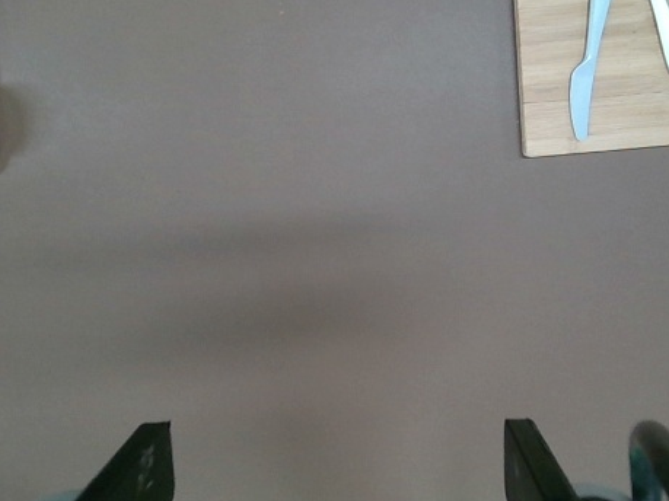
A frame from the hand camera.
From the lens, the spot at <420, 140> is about 0.590 m away.
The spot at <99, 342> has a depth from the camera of 0.675 m.
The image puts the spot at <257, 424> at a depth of 0.676 m.
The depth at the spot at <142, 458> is 0.137 m.
